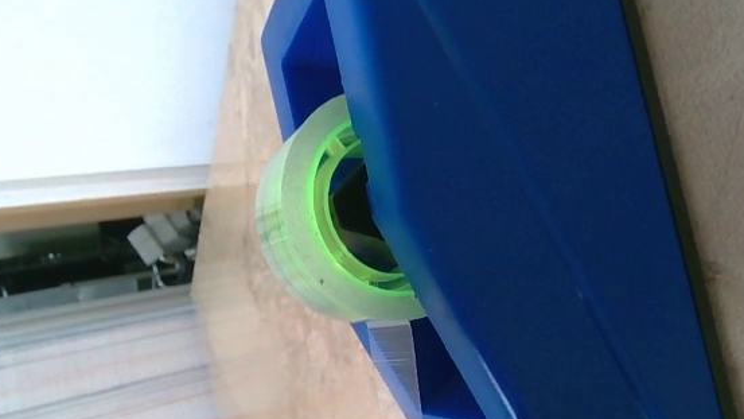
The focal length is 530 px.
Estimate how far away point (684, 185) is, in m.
0.113
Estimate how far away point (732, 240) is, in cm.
10.6
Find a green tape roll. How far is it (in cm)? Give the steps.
Position in the image: (310, 214)
Edge pixels: (290, 138), (358, 321)
Size in the image = √((358 − 290)² + (321 − 138)²) = 195 px
True size ≈ 3.7 cm
Depth = focal length × true size / size in the image = 530 × 3.7 / 195 = 10.1 cm
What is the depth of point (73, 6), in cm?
42.2
